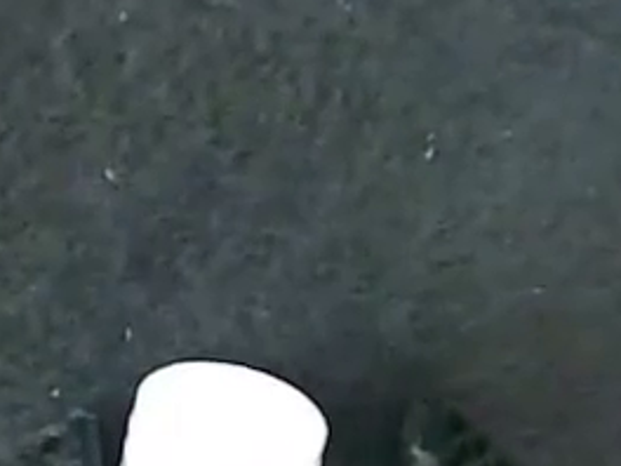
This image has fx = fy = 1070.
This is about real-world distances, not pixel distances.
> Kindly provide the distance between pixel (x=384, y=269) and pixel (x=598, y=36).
About 1.2 inches.
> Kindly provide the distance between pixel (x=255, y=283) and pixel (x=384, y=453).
About 1.1 inches.
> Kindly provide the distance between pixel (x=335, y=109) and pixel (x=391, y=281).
About 0.8 inches.
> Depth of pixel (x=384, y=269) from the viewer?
About 4.6 inches.
